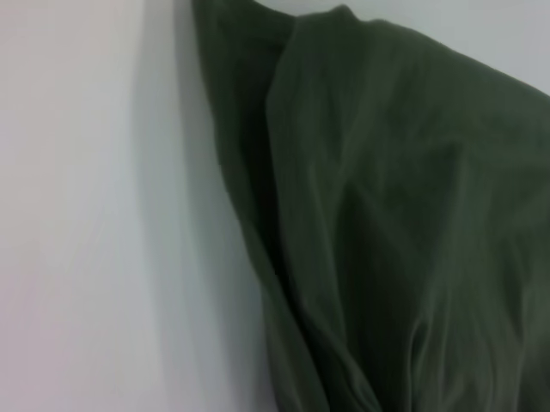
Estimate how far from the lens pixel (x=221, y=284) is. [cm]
20.7 cm
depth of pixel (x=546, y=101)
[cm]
34.7 cm
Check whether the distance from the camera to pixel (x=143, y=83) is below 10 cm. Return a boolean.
false
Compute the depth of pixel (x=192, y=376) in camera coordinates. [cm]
19.5 cm
